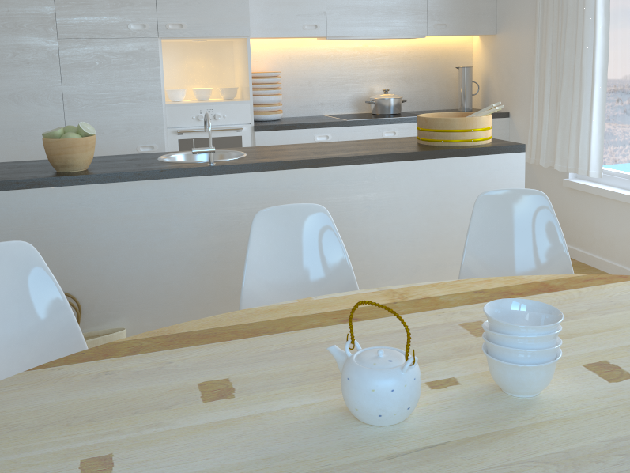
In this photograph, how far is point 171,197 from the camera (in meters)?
2.92

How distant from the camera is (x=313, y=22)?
16.1 ft

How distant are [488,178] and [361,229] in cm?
68

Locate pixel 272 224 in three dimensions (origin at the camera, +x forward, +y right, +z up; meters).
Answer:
(2.34, -0.14, 0.04)

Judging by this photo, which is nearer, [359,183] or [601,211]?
[359,183]

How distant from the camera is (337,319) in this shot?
5.87 feet

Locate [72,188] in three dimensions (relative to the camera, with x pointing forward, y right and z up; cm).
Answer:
(281, -96, 19)

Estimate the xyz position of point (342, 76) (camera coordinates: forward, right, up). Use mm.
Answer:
(5463, 218, 1269)

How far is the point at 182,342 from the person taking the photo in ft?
5.55

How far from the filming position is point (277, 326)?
1.76 meters

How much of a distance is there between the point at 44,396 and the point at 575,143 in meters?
3.79

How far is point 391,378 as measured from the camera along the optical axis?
1.24 m

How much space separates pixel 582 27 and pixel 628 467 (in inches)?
146

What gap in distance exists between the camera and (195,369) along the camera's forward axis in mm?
1540

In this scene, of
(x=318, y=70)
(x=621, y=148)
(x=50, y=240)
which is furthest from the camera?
(x=318, y=70)

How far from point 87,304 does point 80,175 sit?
1.74 feet

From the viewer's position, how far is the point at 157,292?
3000mm

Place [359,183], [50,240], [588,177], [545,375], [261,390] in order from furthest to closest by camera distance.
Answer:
[588,177], [359,183], [50,240], [261,390], [545,375]

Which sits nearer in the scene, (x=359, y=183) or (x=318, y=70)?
(x=359, y=183)

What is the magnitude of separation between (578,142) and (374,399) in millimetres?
3605

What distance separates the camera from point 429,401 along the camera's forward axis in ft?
4.45

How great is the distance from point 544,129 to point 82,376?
3916mm
